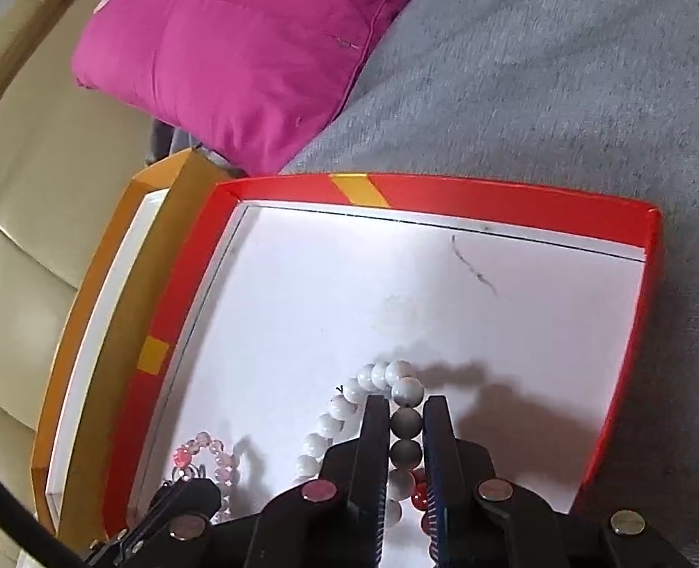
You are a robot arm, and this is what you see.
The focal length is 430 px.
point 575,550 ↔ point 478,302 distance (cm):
9.3
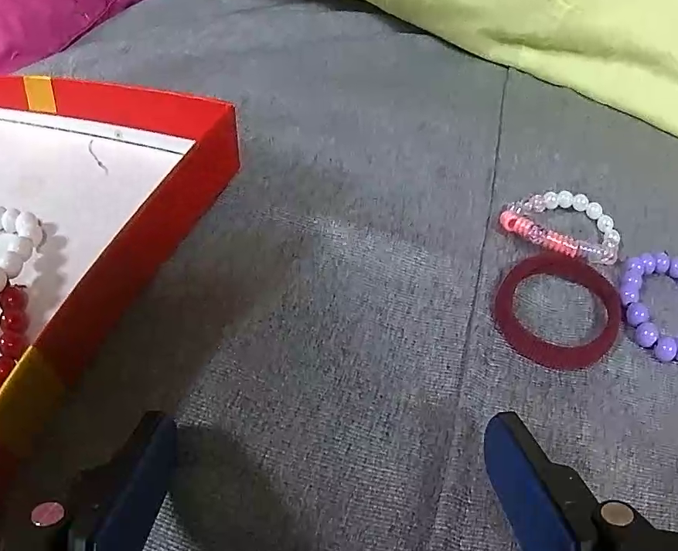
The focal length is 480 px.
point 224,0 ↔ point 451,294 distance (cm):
32.5
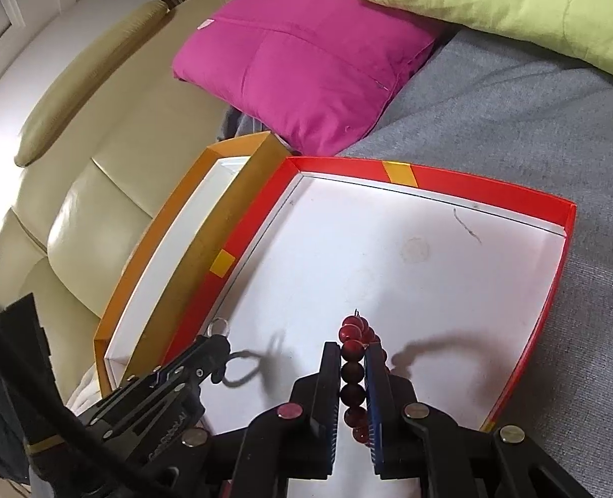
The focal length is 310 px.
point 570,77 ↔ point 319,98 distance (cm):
26.4
